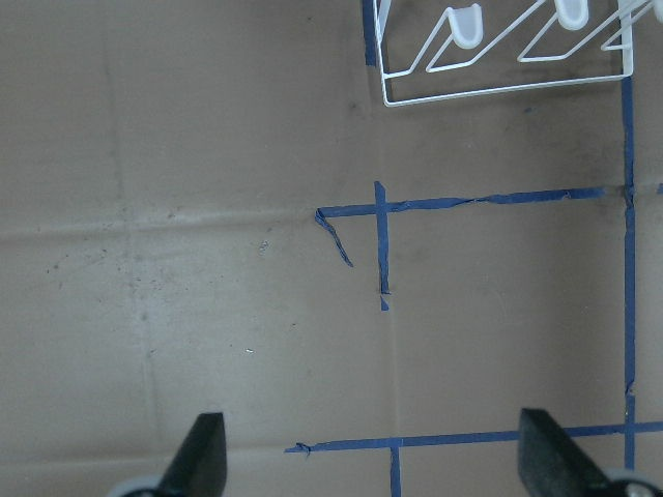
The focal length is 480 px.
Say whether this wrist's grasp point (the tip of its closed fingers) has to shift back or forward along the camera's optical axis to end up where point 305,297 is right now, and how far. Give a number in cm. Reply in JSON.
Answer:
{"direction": "forward", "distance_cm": 32.1}

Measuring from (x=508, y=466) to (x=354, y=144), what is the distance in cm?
36.2

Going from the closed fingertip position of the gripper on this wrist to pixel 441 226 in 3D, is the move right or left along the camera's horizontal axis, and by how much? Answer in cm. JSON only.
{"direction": "right", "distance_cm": 9.4}

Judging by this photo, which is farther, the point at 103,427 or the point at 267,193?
the point at 103,427

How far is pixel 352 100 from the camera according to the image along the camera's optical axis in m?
0.46

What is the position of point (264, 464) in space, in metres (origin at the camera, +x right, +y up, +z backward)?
(-0.072, -0.225, -0.501)

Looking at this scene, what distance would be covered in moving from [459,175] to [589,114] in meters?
0.13

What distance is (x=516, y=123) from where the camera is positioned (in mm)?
458

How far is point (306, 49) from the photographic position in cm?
45.5

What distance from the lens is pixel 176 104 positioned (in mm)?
463

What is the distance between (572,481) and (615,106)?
0.44 meters

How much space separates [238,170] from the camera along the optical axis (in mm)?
469

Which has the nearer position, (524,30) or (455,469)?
(524,30)

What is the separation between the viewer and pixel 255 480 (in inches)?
19.80

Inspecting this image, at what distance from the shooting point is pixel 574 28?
297 millimetres

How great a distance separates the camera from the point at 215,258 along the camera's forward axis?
1.571 feet

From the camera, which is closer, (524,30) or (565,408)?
(524,30)

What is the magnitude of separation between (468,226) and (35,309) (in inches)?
17.44

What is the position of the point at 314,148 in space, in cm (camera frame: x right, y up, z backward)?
(-1.9, 9.7, -46.5)

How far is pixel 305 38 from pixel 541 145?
0.25 m

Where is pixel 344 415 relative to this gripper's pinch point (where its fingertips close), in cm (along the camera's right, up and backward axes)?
(-0.1, -11.3, -33.3)

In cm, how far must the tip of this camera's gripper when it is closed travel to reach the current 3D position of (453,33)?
24.4

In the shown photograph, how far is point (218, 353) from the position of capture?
48.9 centimetres

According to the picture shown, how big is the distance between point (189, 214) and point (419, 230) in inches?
8.91

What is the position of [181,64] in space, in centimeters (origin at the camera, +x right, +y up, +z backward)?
(-14.5, 17.6, -45.9)
